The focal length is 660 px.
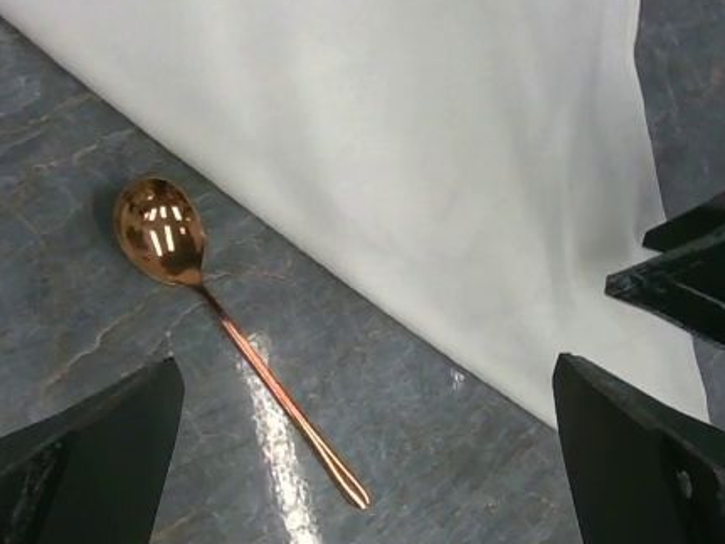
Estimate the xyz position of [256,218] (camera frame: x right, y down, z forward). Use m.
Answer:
(-0.056, -0.028, 0.351)

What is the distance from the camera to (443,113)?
0.408 m

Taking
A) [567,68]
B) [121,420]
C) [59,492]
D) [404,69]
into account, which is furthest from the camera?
[567,68]

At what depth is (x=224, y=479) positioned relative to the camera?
334mm

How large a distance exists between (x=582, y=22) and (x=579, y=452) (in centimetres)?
41.3

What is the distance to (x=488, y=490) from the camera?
0.406 m

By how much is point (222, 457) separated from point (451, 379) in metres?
0.144

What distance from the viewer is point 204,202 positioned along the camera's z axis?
13.33 inches

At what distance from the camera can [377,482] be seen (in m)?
0.372

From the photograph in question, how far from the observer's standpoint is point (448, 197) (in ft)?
1.329

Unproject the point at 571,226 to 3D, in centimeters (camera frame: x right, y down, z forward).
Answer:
(14.2, -3.1, 44.9)

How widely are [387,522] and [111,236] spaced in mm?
217

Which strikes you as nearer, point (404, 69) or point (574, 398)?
point (574, 398)

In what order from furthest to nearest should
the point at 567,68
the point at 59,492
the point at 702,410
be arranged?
the point at 702,410 > the point at 567,68 > the point at 59,492

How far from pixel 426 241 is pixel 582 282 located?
0.419ft

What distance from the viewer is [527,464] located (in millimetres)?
421

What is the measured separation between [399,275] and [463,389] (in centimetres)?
8.2

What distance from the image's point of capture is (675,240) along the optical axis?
0.449 m

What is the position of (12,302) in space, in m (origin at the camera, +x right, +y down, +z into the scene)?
(-0.157, 0.014, 0.297)

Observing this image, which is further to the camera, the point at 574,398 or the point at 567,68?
the point at 567,68

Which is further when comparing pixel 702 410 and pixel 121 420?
pixel 702 410

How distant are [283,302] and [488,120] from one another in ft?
0.593

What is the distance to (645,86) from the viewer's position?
0.494m
